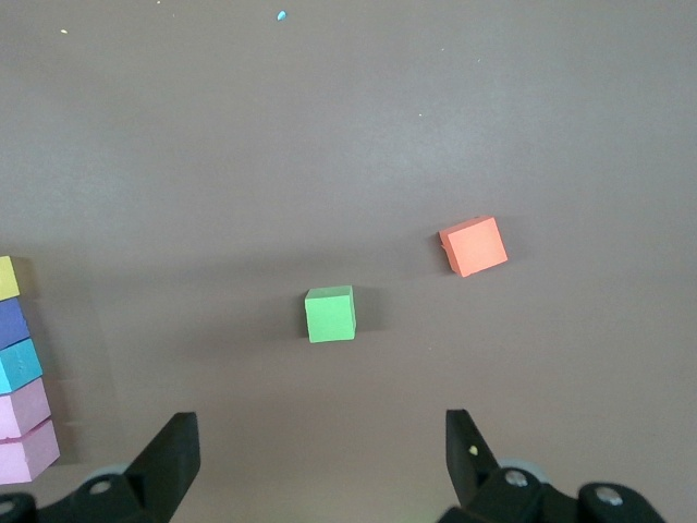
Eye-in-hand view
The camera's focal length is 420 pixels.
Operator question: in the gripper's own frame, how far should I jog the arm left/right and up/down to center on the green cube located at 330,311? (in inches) You'd move 0.5 inches left and 1.8 inches down.
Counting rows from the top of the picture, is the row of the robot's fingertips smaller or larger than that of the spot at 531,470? The row number is smaller for the robot's fingertips.
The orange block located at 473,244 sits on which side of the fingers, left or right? Confirmed: right.
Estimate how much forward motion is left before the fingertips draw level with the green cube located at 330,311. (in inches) 15.0 inches forward.
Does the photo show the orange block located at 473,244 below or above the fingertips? In the photo, the orange block located at 473,244 is above the fingertips.
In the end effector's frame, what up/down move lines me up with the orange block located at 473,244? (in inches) Move the gripper 1.6 inches up.
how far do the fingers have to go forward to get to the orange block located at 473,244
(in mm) Still 371 millimetres.
